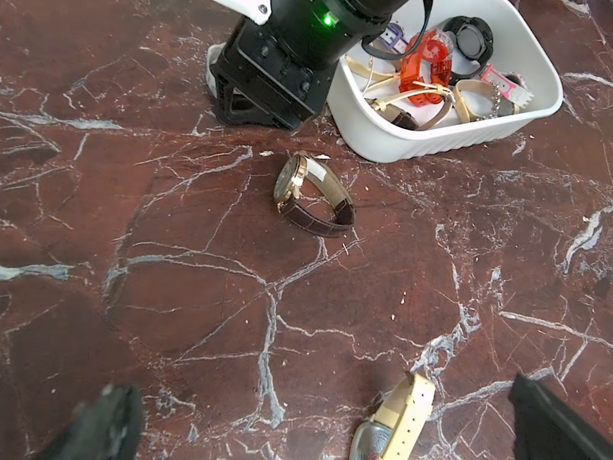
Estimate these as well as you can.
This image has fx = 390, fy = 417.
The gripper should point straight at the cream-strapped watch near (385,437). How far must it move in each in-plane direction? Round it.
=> Right by 0.04 meters and down by 0.17 meters.
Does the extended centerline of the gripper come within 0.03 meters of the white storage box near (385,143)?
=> No.
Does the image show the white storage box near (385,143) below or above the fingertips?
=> Above.
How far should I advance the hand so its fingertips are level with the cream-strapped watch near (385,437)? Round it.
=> Around 0.09 meters.
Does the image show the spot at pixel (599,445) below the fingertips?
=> Yes.
